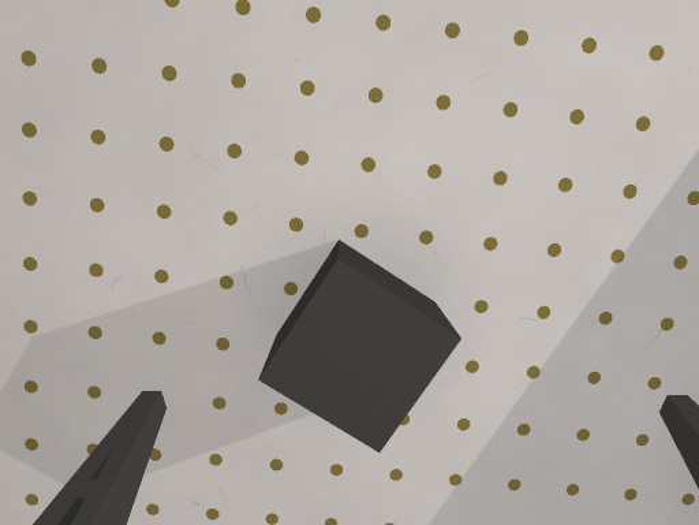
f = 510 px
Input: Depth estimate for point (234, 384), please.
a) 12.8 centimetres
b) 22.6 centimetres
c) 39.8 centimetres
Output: b)
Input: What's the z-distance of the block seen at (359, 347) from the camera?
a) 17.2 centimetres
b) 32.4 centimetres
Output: a)
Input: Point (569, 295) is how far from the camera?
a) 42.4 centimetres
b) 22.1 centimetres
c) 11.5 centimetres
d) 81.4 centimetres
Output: b)
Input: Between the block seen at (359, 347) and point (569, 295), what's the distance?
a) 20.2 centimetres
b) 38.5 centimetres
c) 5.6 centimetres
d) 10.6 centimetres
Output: d)
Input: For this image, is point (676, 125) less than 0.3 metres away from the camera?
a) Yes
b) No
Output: a)
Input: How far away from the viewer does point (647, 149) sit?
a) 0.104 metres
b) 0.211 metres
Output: b)
